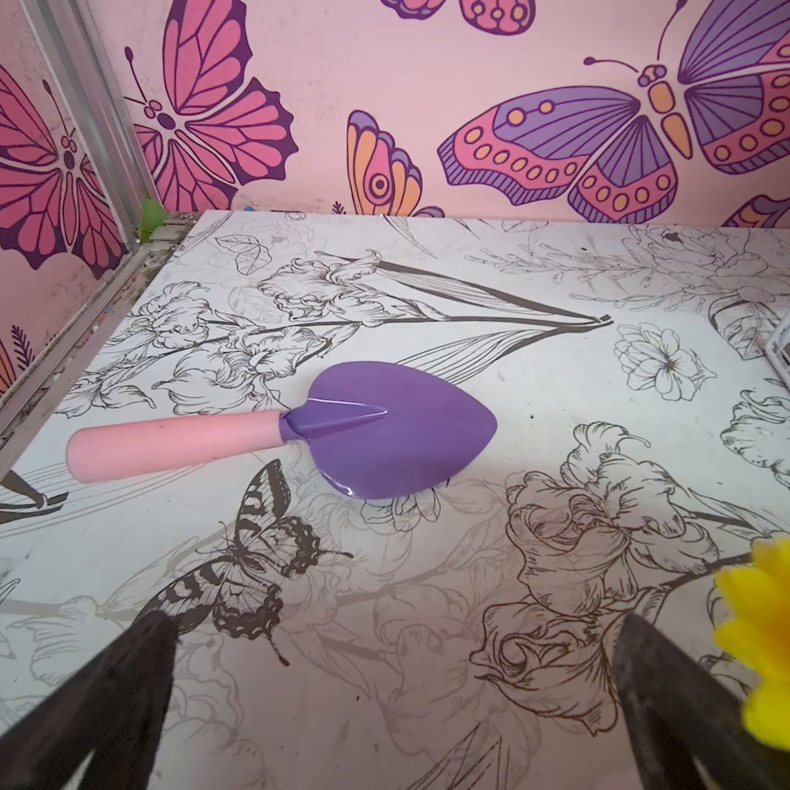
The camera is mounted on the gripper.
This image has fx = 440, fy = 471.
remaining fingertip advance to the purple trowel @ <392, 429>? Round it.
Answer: Approximately 5 in.
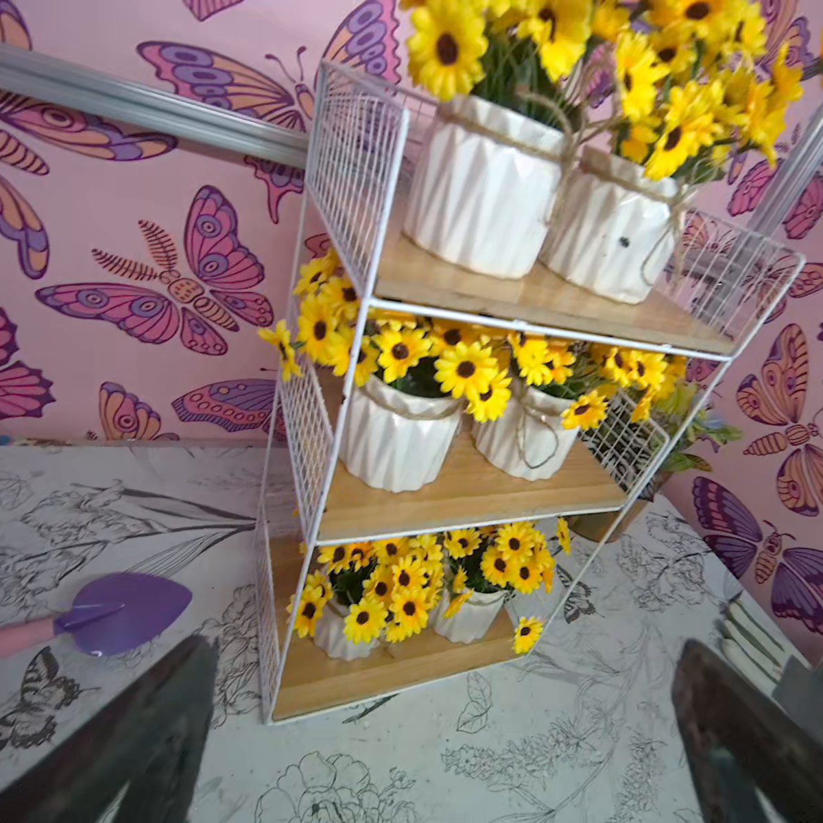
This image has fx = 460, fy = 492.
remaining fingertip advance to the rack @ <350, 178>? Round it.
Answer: Approximately 9 in.
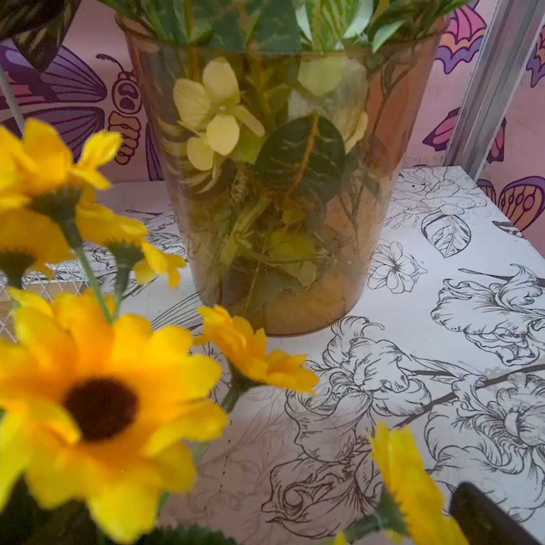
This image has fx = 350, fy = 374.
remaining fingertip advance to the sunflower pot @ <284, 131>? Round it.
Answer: Approximately 4 in.
